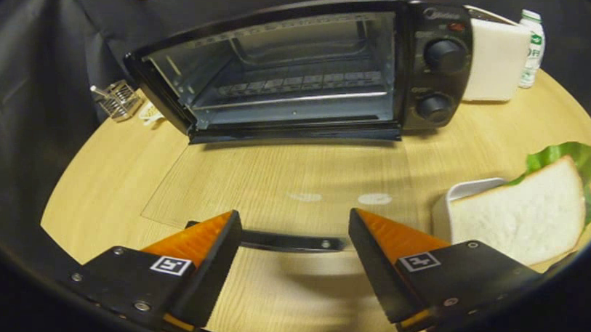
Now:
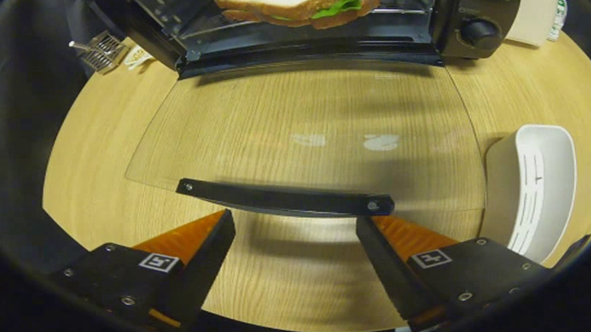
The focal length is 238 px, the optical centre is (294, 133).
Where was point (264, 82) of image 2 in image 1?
[258, 151]
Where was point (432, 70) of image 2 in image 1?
[394, 143]
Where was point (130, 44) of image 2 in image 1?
[143, 97]
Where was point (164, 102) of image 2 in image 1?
[177, 161]
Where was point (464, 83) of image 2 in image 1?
[423, 151]
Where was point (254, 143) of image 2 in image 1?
[246, 199]
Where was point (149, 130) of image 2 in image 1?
[159, 180]
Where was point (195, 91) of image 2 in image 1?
[201, 154]
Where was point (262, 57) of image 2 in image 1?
[258, 131]
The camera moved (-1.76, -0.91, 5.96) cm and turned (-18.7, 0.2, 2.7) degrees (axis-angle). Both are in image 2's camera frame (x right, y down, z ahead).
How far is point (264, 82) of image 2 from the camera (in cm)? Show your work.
Match in image 1: (258, 151)
Lens distortion: too large to triangulate
Depth by eye ~ 25.8 cm
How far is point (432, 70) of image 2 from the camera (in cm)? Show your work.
Match in image 1: (394, 143)
Lens distortion: too large to triangulate
Depth by eye ~ 20.9 cm
